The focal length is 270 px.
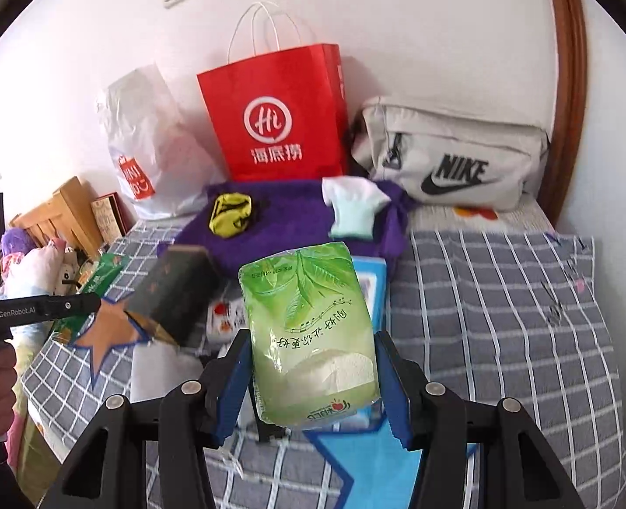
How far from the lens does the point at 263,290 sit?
0.393ft

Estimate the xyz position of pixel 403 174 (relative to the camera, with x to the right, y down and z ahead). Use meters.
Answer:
(0.149, -0.132, 0.415)

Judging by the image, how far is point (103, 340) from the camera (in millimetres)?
309

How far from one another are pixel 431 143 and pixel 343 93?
0.618ft

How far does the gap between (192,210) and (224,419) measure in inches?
20.32

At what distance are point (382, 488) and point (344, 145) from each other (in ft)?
1.60

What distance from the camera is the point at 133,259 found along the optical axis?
1.479 ft

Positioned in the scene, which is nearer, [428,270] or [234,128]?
[428,270]

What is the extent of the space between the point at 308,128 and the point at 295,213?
148 millimetres

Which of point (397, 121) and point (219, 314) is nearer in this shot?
point (219, 314)

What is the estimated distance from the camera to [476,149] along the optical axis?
0.35 m

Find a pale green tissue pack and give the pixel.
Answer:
(313, 333)

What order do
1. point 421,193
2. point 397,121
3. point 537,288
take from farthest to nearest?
point 421,193 > point 397,121 > point 537,288

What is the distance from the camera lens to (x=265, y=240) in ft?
1.35

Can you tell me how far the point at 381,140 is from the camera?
1.365ft

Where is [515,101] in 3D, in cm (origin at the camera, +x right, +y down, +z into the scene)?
(42.1, -32.6, 37.4)

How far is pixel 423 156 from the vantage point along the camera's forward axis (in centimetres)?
38.5

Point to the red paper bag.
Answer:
(282,114)

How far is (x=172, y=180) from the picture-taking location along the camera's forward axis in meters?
0.45
